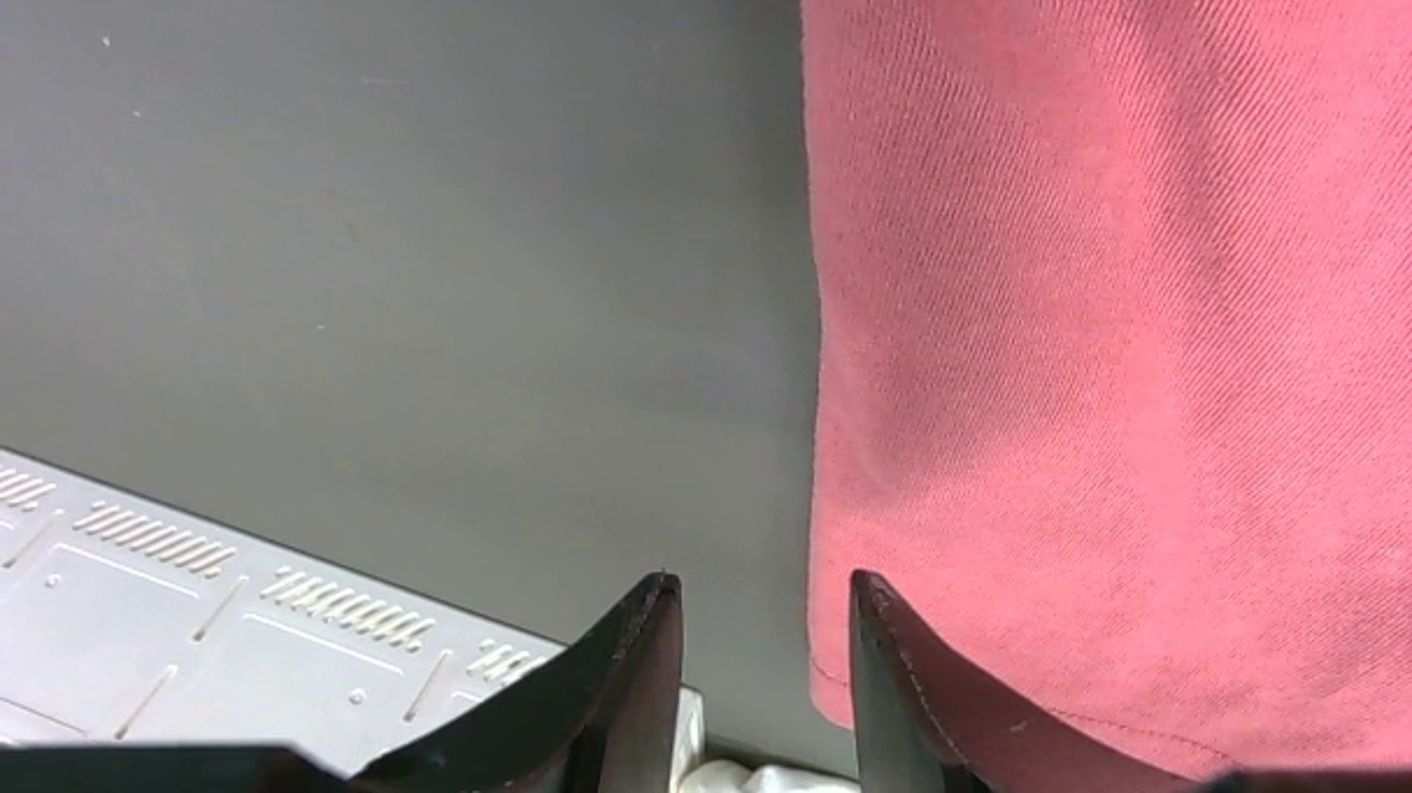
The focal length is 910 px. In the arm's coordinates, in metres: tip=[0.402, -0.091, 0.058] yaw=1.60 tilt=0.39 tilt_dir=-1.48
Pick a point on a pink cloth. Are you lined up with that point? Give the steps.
Pink cloth: at (1150, 173)
Spot straight below the gripper: (822, 468)
Error right in the picture ≈ 0.037 m
Error up in the picture ≈ 0.065 m
Picture right, in the arm's axes = (cos(yaw), sin(yaw)) = (cos(1.60), sin(1.60)) = (-0.029, 1.000)
Picture up, in the arm's axes = (-sin(yaw), cos(yaw)) = (-1.000, -0.029)
Move = error right * picture right + error up * picture up = 0.037 * (-0.029, 1.000) + 0.065 * (-1.000, -0.029) = (-0.066, 0.035) m
Goal = tip + move = (0.402, -0.091) + (-0.066, 0.035) = (0.336, -0.056) m
Distance to move = sqrt((-0.066)^2 + 0.035^2) = 0.075 m
Lined up (within 0.02 m)? 0.075 >= 0.02, so no
